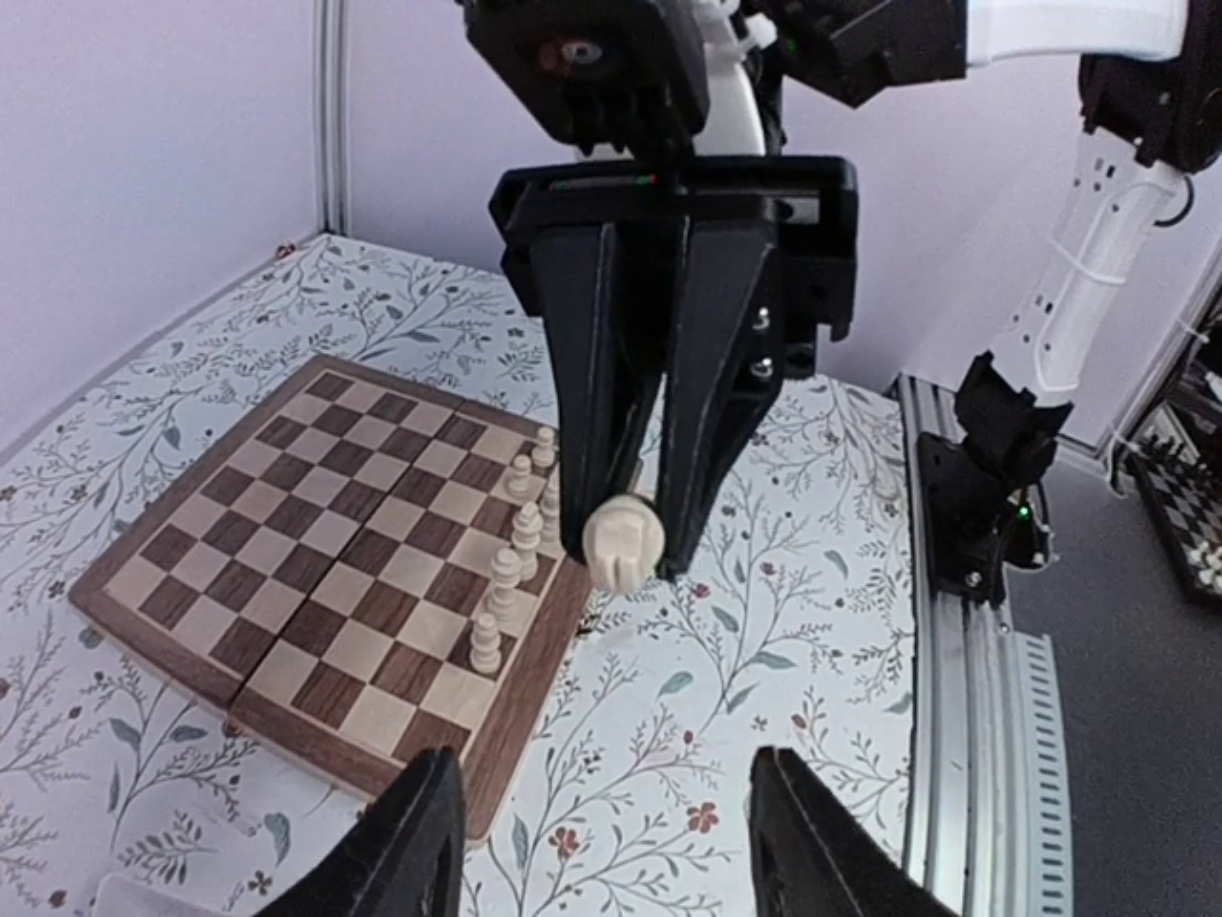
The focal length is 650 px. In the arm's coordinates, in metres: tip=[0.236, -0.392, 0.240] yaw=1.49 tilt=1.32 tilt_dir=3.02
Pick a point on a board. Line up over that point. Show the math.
Board: at (302, 581)
Where the gripper would land: below the image
Offset right in the image ≈ -0.145 m
Offset up in the image ≈ 0.174 m
Image right, in the arm's axes = (cos(yaw), sin(yaw)) = (cos(1.49), sin(1.49)) = (0.081, 0.997)
Image up, in the arm's axes = (-sin(yaw), cos(yaw)) = (-0.997, 0.081)
Move = offset right × image right + offset up × image up = -0.145 × (0.081, 0.997) + 0.174 × (-0.997, 0.081) = (-0.185, -0.130) m
Target = tip + move = (0.236, -0.392) + (-0.185, -0.130) = (0.051, -0.522) m
Distance to move = √((-0.185)² + (-0.130)²) = 0.226 m
Lined up already (within 0.02 m)? 0.226 ≥ 0.02, so no
